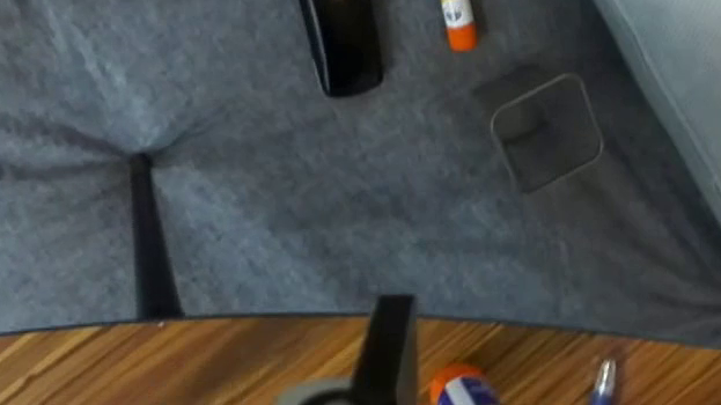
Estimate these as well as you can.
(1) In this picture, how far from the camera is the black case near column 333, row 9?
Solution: roughly 78.1 cm
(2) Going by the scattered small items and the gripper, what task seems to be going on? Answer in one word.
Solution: Sorting
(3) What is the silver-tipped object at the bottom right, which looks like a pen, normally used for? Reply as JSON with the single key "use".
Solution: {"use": "writing"}
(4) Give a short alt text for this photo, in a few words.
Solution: Small items on grey fabric and wood
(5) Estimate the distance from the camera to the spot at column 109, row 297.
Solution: roughly 85.8 cm
